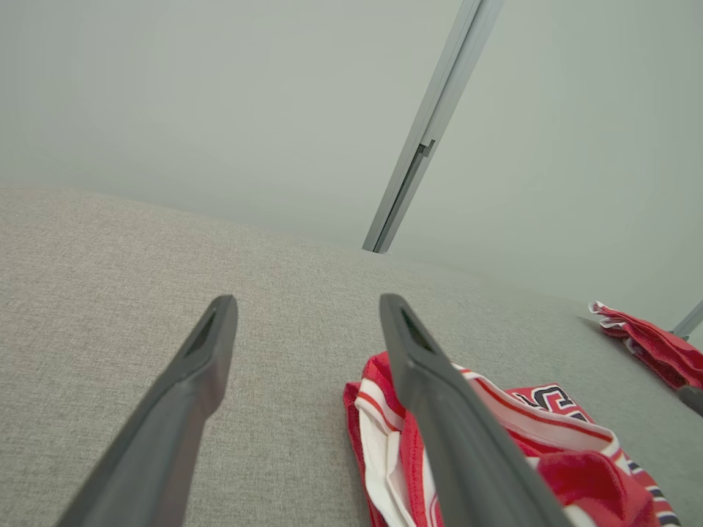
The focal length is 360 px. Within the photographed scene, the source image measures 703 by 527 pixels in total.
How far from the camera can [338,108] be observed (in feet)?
2.091

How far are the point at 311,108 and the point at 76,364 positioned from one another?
1.806 ft

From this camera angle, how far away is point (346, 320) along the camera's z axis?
0.320 meters

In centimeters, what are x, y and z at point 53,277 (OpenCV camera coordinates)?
(-22.4, 1.1, 24.8)

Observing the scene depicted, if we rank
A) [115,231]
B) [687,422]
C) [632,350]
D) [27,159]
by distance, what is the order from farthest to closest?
[27,159] > [632,350] > [687,422] > [115,231]

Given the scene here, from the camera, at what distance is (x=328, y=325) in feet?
1.010

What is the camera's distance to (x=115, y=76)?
527mm

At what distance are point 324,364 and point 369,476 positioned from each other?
92mm

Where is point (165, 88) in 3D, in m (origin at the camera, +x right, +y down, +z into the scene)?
(-0.303, -0.287, 0.553)

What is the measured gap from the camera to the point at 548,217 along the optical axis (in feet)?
2.749

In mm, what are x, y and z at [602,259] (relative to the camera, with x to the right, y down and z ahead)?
(600, -10, 920)

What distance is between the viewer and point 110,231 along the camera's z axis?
0.329 meters

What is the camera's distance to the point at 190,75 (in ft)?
1.814

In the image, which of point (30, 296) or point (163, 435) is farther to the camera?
point (30, 296)

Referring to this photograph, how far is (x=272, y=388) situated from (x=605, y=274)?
981 mm

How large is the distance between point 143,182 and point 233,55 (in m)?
0.275

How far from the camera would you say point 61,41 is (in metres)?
0.484

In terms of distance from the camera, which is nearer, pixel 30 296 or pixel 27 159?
pixel 30 296

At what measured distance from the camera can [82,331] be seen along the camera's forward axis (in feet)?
0.711

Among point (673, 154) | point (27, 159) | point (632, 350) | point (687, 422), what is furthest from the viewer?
point (673, 154)

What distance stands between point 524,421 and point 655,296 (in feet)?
3.394

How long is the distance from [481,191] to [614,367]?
442mm

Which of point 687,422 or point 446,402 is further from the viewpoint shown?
point 687,422
